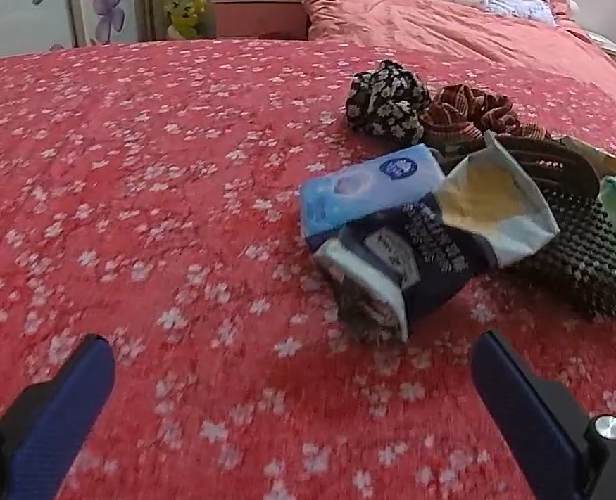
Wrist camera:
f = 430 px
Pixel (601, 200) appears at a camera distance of 0.198 metres.
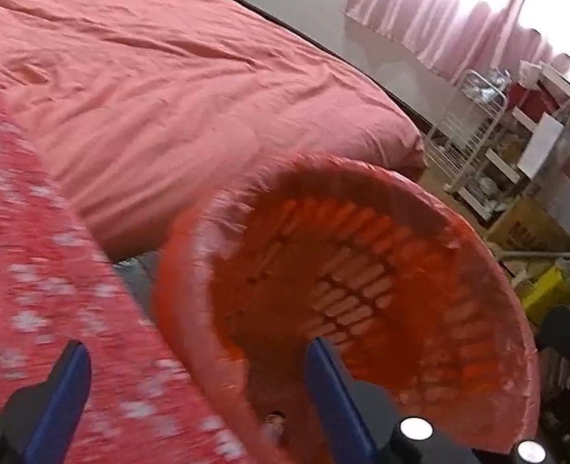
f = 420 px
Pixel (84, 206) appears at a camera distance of 0.529 metres.
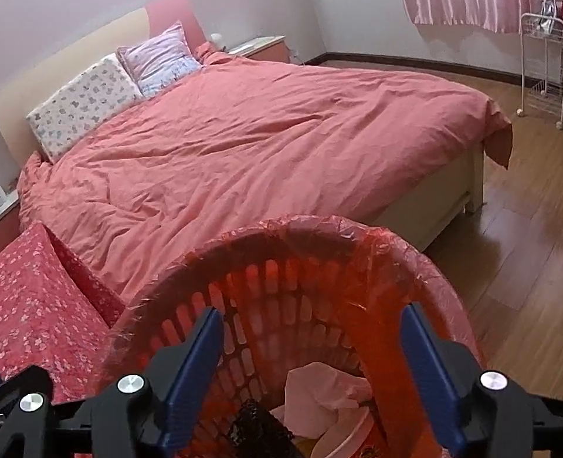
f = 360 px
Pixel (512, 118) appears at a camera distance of 1.516 metres.
